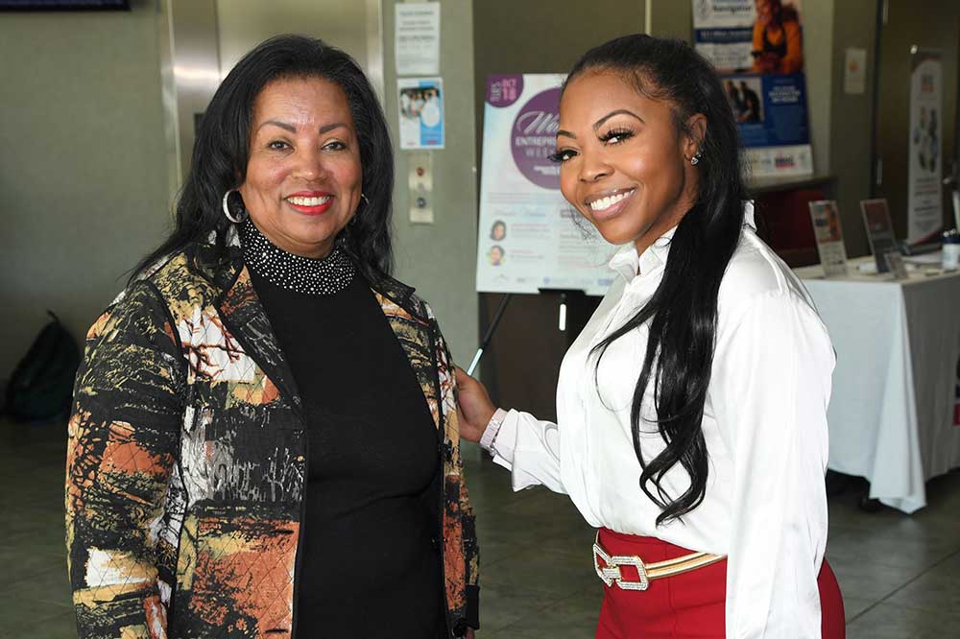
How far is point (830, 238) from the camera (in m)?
5.500
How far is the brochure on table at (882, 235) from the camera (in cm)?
558.6
